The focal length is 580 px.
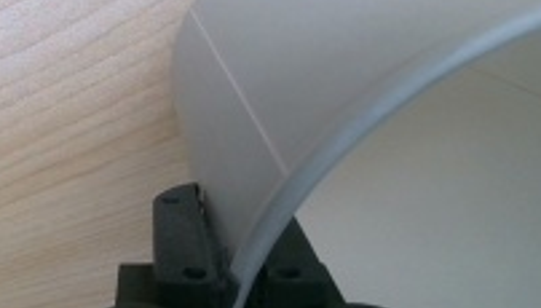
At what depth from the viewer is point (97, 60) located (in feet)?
0.618

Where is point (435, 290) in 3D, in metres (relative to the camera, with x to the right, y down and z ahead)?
(0.045, 0.039, 0.172)

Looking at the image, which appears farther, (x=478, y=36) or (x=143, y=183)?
(x=143, y=183)

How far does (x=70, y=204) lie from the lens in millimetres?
196

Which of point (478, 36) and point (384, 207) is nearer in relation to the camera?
point (478, 36)

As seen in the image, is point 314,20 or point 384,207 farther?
point 384,207

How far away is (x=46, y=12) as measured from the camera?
182 millimetres

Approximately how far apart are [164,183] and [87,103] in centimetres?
3.9

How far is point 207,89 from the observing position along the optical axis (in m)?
0.133

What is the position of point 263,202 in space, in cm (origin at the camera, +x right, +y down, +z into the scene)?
(-0.1, 0.6, 7.8)

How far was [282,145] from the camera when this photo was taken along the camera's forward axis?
8.1 cm

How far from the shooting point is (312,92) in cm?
8.4

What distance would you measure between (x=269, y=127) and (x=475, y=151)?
0.108m

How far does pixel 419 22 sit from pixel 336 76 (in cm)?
1.2

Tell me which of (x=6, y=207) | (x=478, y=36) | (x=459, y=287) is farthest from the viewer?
(x=6, y=207)

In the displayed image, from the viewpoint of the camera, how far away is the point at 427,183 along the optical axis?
0.607ft

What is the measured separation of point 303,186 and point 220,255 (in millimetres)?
20

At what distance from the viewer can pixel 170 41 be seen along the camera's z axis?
0.192 meters

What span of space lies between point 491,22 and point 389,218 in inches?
4.55

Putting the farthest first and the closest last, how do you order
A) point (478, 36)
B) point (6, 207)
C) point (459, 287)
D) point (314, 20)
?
point (6, 207)
point (459, 287)
point (314, 20)
point (478, 36)

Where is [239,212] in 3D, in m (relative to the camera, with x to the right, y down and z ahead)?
(-0.005, 0.009, 0.085)

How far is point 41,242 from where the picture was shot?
0.646 feet

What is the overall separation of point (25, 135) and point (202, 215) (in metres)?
0.117
